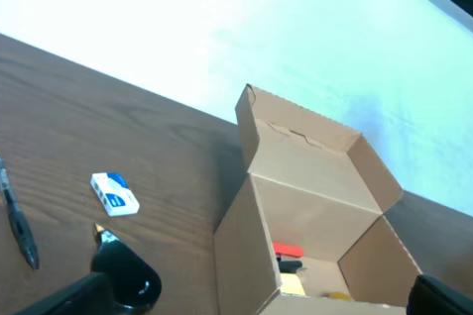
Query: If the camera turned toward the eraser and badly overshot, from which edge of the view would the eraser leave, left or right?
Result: right
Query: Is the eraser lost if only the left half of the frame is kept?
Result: no
